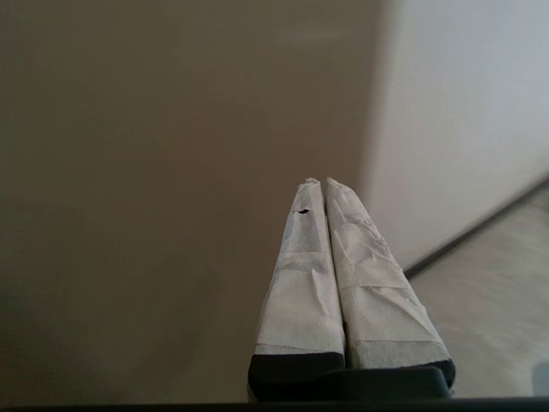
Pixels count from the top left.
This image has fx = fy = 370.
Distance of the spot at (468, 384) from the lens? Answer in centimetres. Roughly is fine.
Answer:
Somewhere near 70 cm.
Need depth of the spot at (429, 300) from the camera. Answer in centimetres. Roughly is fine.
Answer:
Close to 83 cm.
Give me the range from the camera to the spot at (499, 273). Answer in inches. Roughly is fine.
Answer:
It's 34 in away.
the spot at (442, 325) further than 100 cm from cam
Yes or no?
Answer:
no
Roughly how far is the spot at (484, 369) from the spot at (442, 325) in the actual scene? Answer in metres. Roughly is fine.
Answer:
About 0.11 m.
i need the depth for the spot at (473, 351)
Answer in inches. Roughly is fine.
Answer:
The camera is 29 in from the spot at (473, 351).
